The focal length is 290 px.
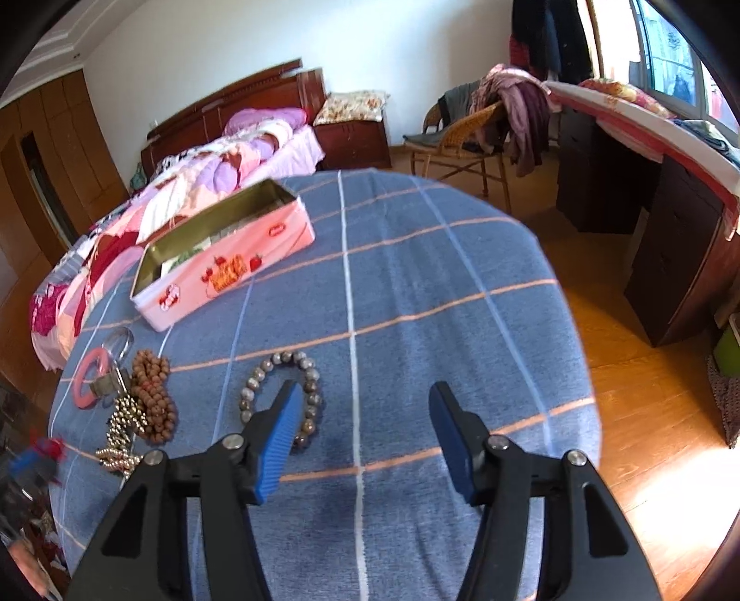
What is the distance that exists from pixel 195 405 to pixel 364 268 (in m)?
0.166

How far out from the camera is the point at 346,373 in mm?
162

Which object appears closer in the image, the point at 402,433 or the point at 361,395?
the point at 402,433

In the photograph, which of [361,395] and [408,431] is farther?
[361,395]

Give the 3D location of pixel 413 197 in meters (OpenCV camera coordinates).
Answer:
(0.055, -0.127, 0.282)

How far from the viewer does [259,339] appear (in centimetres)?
19.9

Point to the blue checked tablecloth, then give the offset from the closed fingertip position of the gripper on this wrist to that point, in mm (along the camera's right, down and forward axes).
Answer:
(416, 278), offset (39, -64, 72)

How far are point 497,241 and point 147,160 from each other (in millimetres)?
3361

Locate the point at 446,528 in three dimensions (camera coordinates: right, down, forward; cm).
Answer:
(3.5, 8.8, 8.9)

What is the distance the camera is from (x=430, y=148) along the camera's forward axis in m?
1.004

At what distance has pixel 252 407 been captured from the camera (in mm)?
158

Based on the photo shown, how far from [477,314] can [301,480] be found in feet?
0.447

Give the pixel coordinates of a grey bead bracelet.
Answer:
(312, 375)

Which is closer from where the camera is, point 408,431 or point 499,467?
point 499,467

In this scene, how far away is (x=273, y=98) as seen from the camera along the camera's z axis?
1698 mm

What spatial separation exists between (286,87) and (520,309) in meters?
2.434

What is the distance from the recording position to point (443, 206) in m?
0.257

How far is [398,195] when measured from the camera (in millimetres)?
291

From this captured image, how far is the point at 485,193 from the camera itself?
56.82 inches
